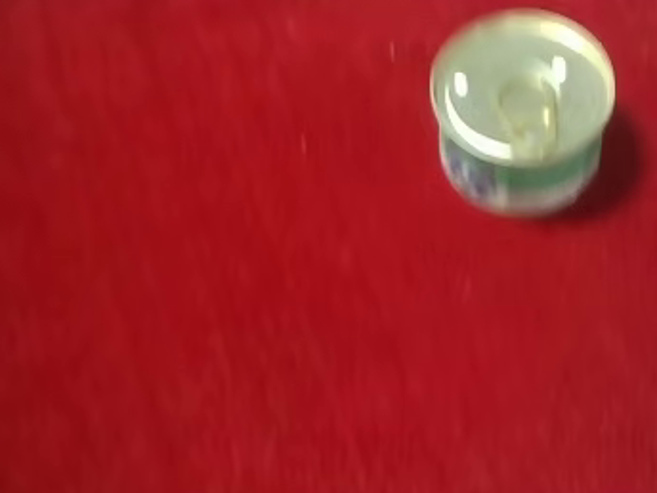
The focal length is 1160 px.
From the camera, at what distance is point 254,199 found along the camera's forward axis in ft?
1.39

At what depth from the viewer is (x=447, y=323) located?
389mm

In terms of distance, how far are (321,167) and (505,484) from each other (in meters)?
0.14

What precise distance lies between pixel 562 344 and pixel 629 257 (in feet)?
0.14

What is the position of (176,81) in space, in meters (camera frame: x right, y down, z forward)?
(-0.058, -0.063, 0.453)

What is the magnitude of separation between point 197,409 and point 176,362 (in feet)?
0.06

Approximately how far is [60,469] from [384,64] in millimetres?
191

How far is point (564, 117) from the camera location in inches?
15.22

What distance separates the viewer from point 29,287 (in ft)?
1.35

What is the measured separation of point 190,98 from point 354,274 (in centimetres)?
10.1

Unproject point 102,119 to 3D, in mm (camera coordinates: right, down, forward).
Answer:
(-85, -48, 447)

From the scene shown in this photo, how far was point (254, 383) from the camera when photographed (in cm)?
38.5

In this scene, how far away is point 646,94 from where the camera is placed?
430 millimetres

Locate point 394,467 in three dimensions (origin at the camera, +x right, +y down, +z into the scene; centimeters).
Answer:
(2.1, 6.9, 36.5)

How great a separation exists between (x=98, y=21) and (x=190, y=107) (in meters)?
0.06

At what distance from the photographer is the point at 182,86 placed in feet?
1.48

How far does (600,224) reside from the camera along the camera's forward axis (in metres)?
0.40

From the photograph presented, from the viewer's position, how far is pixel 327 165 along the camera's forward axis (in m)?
0.43
